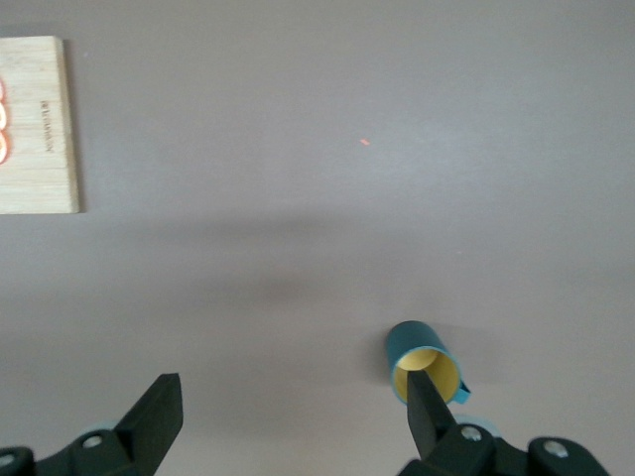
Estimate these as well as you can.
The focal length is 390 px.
Please tell me the depth of the cup near (421, 358) as seen from the camera. Use cm. Roughly is fine.
About 54 centimetres from the camera.
the depth at the spot at pixel (99, 143) (cm)? Roughly is fine.
Estimated at 54 centimetres.
How far from the camera would you say the spot at pixel (200, 89) is (cm)? Roughly is fine.
About 52 centimetres from the camera.
